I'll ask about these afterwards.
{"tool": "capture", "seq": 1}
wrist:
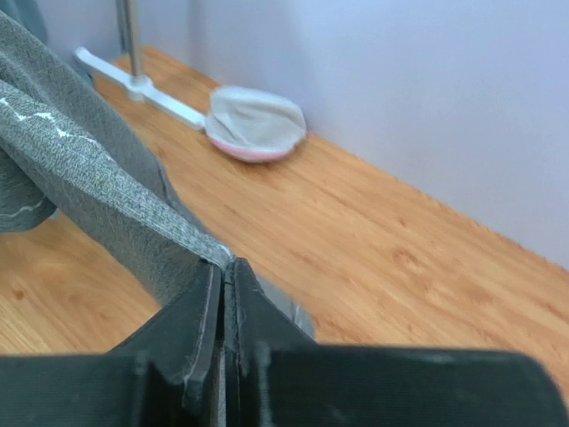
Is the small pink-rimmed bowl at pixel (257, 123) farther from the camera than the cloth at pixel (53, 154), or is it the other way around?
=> the small pink-rimmed bowl
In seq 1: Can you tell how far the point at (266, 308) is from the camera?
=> 3.9 inches
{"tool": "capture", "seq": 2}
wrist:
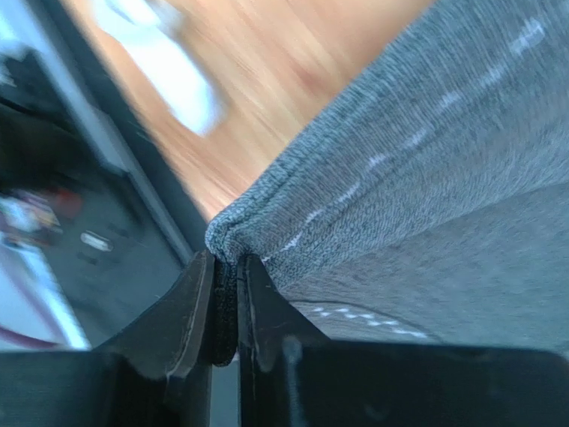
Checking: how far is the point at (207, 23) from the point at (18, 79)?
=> 7.0 inches
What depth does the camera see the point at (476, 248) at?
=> 10.7 inches
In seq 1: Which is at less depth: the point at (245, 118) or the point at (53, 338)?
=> the point at (53, 338)
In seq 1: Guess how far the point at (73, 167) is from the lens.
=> 6.3 inches
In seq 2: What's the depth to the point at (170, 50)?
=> 12.8 inches
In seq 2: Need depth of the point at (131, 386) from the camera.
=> 1.5 inches
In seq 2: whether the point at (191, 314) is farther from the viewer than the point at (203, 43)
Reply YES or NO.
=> NO
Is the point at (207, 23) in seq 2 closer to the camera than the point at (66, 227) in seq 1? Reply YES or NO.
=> YES
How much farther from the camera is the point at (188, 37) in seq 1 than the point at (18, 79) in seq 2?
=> 24.0 inches
